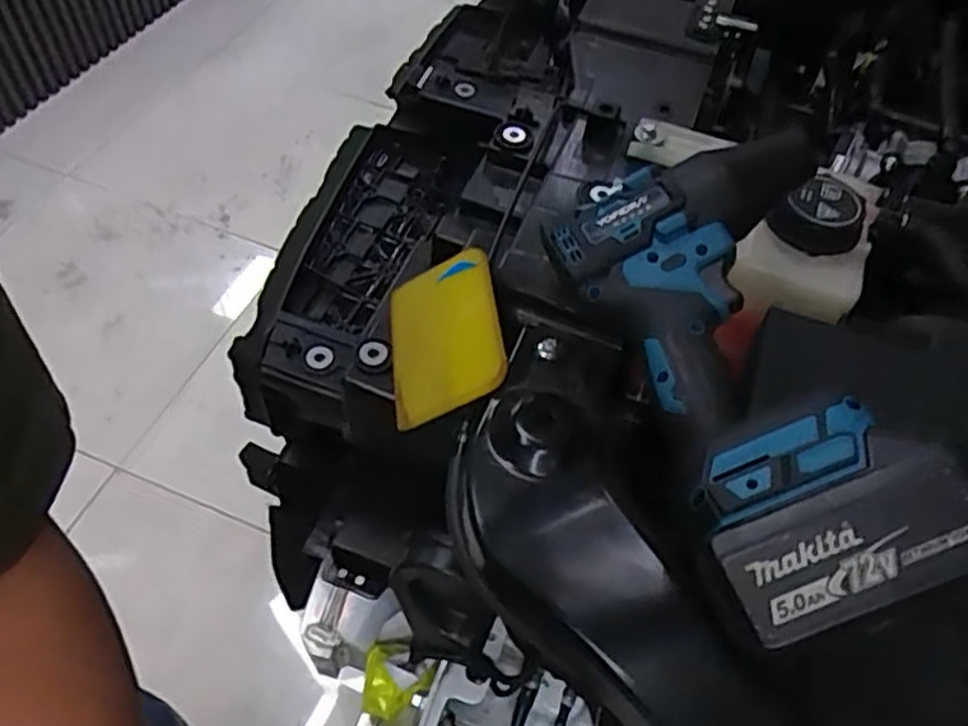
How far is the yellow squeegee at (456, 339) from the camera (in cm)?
47.9
